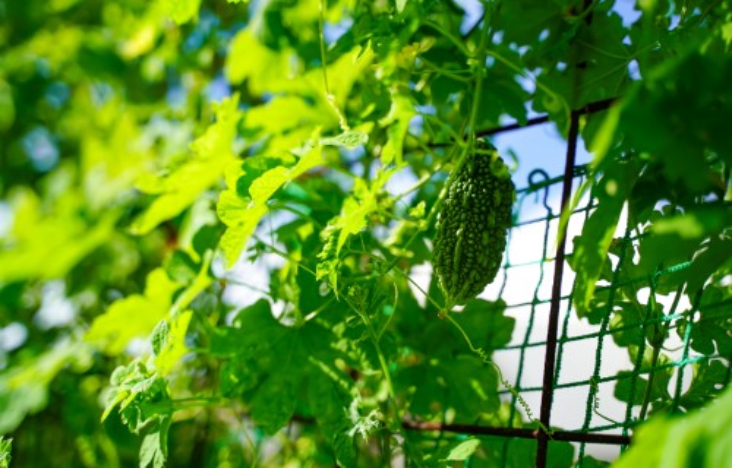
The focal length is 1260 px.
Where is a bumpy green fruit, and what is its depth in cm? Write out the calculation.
Position in the image: (473, 225)
Edge pixels: (456, 303), (491, 145)
Apparent span = sqrt((491 - 456)^2 + (303 - 145)^2) = 162 px
Physical span: about 16.5 cm
Depth = focal length * physical span / apparent span = 1260 * 16.5 / 162 = 128.3 cm
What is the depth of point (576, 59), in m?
1.450
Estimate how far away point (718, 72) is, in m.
0.936
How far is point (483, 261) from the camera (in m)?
1.264
